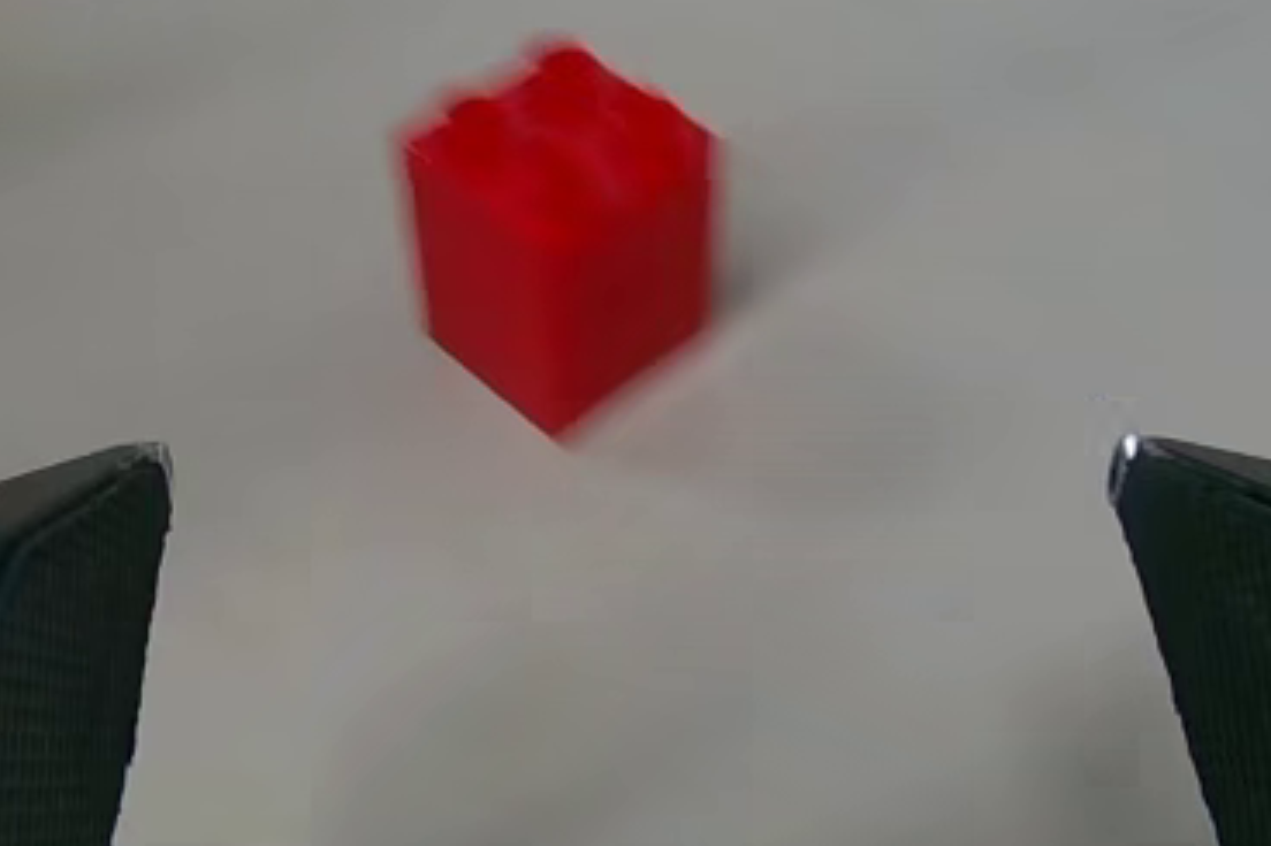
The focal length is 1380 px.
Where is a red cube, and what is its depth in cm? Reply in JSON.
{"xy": [564, 222], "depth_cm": 17.1}
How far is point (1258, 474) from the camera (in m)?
0.09
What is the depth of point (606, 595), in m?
0.17
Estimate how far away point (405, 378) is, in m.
0.20
